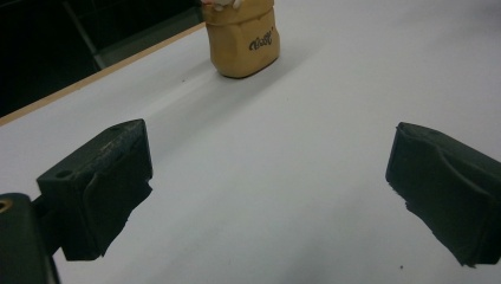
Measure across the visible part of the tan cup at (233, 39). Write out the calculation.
Real size ≈ 7.5 cm
Edge pixels: (210, 43), (276, 33)
Size in pixels = √((276 − 210)² + (43 − 33)²) = 67 px
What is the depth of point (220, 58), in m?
0.285
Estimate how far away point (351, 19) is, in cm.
35.9
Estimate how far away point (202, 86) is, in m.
0.301
